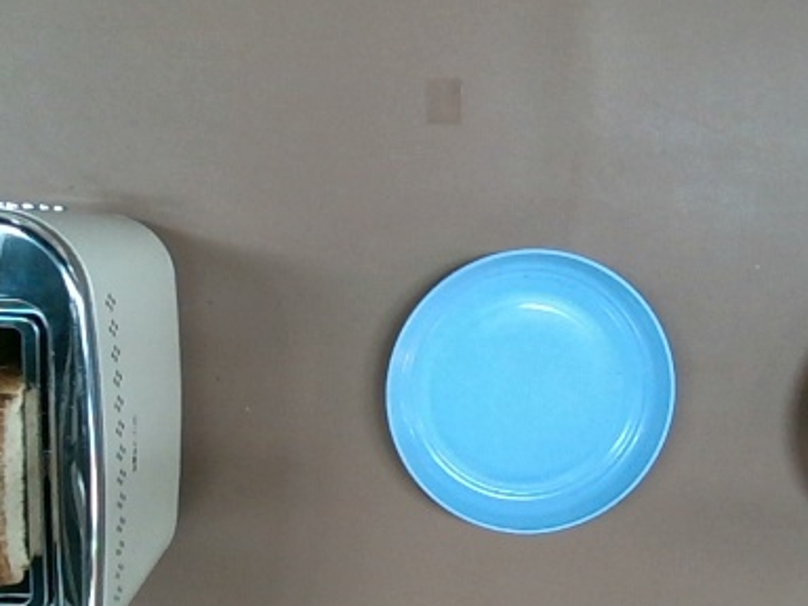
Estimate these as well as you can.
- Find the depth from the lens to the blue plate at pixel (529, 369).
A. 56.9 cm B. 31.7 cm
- A.
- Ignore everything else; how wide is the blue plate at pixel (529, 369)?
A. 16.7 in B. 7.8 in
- B.
